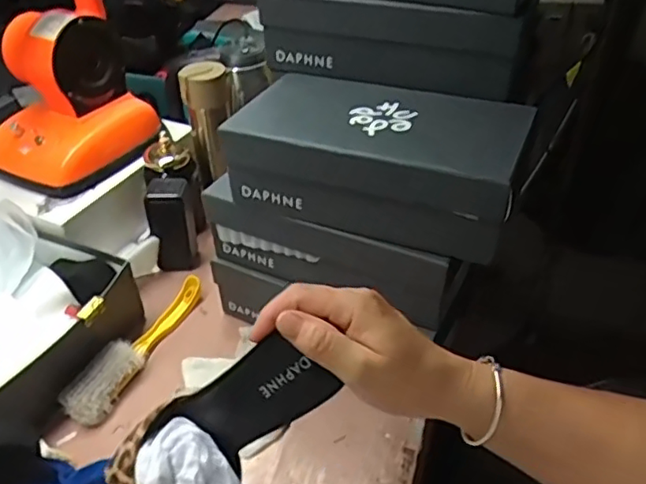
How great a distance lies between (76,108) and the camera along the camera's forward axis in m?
0.850

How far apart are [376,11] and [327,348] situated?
430 mm

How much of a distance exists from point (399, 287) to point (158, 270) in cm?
40.5

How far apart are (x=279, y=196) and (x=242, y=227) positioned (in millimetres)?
80

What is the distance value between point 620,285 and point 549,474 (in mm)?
744

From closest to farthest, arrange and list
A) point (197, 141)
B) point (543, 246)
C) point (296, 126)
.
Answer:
point (296, 126), point (197, 141), point (543, 246)

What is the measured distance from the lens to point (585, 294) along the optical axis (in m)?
1.048

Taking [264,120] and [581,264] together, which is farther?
[581,264]

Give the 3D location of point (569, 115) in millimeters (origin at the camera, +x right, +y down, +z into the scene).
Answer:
(350, -179, 844)

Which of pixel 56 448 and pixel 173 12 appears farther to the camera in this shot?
pixel 173 12

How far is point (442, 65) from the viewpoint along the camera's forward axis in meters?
0.677

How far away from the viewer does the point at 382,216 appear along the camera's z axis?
1.935ft

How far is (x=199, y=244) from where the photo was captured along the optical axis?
925 millimetres

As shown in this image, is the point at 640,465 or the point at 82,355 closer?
the point at 640,465

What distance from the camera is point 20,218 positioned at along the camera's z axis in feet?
2.588

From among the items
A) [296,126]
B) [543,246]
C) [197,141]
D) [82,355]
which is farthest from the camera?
[543,246]

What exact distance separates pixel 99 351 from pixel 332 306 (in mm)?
462

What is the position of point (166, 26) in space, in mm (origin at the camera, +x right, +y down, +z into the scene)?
(-277, -381, 1072)

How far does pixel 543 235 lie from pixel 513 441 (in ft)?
2.311

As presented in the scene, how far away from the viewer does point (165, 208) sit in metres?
0.806

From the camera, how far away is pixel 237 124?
0.611 metres

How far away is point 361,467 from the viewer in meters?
0.634

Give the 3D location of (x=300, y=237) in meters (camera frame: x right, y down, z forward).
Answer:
(-0.024, -0.005, 0.659)
